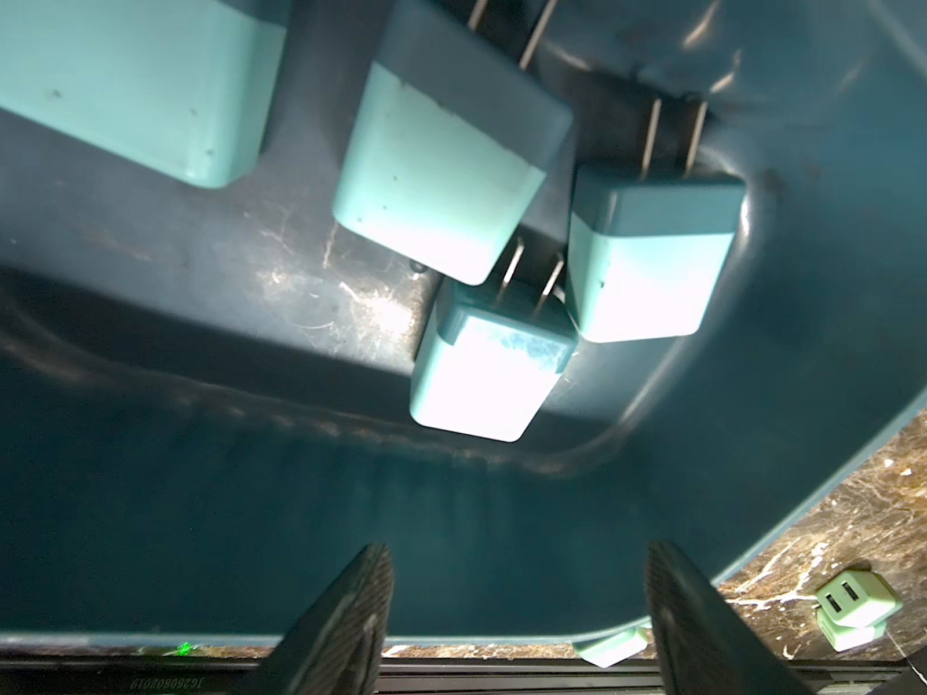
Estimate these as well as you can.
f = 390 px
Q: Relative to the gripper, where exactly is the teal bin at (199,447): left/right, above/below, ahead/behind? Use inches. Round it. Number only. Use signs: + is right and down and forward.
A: [-4, 0, 1]
